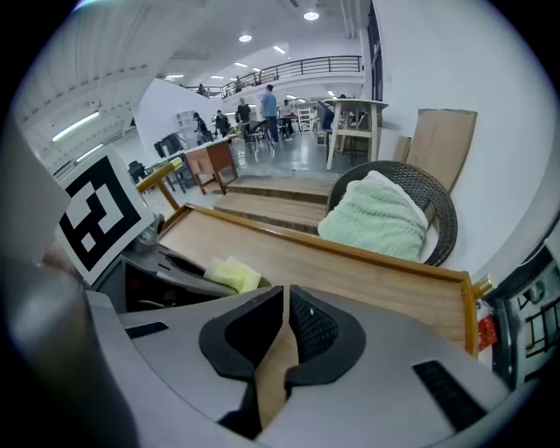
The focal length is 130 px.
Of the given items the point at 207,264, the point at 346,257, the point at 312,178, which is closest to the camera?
the point at 346,257

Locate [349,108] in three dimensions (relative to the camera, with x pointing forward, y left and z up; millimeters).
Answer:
(1097, -693, 1249)

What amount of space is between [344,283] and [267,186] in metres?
1.43

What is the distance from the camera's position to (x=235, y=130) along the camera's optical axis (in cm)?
255.8

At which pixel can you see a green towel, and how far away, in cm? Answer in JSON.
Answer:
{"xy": [375, 219], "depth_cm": 40.0}

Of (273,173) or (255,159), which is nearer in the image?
(273,173)

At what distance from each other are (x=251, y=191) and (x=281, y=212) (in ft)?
1.83

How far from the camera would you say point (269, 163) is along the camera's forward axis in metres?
2.01

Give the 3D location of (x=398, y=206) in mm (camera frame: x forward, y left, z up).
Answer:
(400, -414, 58)

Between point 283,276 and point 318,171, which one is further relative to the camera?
point 318,171

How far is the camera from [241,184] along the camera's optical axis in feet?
5.36

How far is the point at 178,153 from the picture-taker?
79.49 inches

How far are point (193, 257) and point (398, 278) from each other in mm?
322

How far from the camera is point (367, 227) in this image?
39.9 cm

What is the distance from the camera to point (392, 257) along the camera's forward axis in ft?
0.47

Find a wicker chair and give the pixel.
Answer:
(437,206)

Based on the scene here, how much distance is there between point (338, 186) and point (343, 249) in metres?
0.50

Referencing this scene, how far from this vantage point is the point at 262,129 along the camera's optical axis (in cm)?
267.5

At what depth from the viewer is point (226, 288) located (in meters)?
0.13
